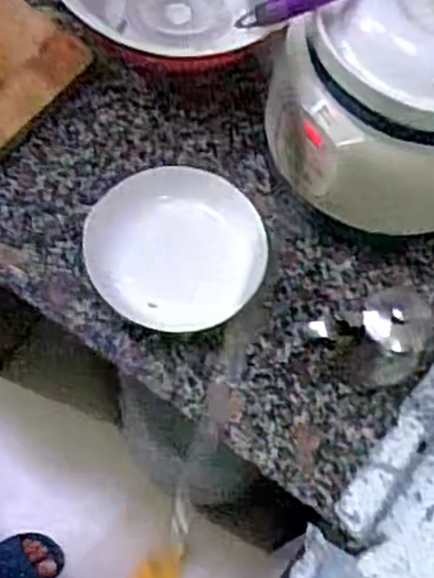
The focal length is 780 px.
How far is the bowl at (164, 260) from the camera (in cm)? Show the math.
Edges: (82, 249), (268, 249)
True size ≈ 18.0 cm
Size in pixels = 268 - 82 = 186 px
Depth = focal length × true size / size in pixels = 780 × 18.0 / 186 = 75.5 cm
